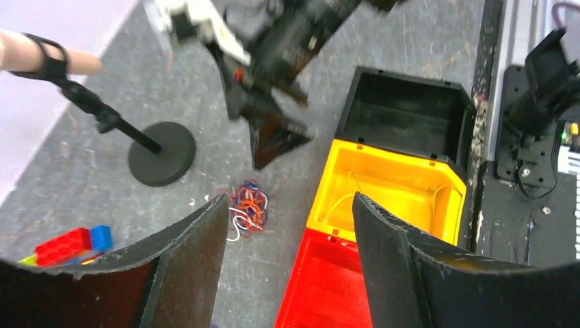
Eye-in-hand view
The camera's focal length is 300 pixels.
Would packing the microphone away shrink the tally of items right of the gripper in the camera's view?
no
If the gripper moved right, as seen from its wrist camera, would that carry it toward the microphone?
no
